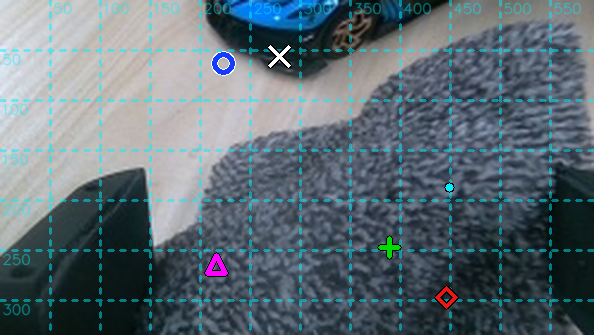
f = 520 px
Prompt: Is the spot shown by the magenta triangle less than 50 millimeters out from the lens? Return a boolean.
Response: false

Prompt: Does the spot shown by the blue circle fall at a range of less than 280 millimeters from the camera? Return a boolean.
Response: true

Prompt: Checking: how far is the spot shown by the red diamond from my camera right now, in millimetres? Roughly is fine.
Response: Roughly 92 millimeters.

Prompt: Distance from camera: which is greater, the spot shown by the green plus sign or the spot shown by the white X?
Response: The spot shown by the white X is farther.

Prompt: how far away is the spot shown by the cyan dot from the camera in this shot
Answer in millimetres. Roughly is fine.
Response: Maybe 92 millimeters.

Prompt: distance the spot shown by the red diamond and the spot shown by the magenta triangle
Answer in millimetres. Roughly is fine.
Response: roughly 42 millimeters

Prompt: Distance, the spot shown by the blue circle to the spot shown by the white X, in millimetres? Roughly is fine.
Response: Around 22 millimeters, point to point.

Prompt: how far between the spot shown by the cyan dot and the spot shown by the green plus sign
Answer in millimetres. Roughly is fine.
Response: 15 millimeters or so.

